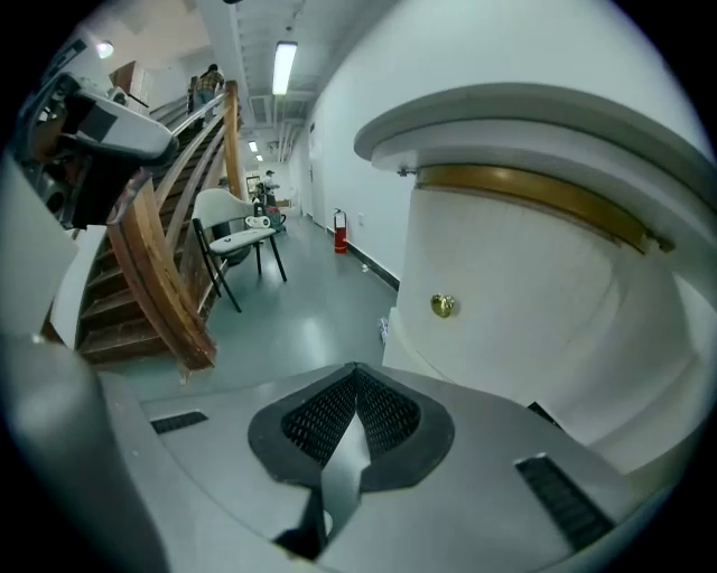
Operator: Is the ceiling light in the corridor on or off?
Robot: The ceiling light is on.
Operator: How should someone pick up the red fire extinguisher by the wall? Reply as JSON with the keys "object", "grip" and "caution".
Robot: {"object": "fire extinguisher", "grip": "hold it by the carrying handle at the top and keep it upright", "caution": "do not pull the pin or squeeze the lever unless it is needed"}
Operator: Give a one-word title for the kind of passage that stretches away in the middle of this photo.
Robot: Hallway
Operator: How far is the spot at (x=389, y=308) from where the picture was taken? (Unit: centimeters)
Robot: 105.1
Operator: Are the camera and the chair at (x=236, y=241) separated by more than 180cm? Return a boolean.
Robot: False
